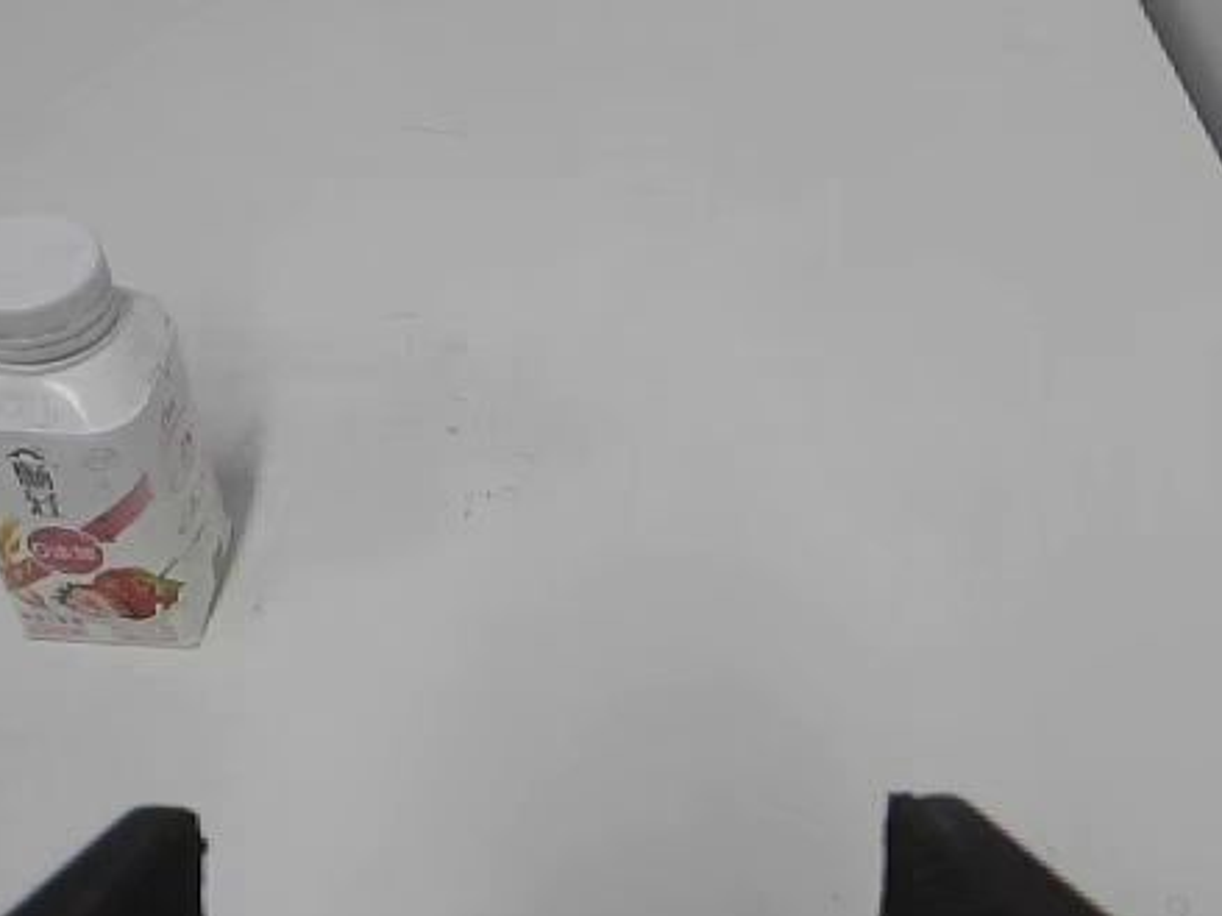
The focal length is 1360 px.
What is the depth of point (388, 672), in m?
0.414
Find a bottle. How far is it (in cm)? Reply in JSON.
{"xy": [76, 480], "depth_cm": 35.7}
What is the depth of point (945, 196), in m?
0.558
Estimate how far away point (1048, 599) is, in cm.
43.5
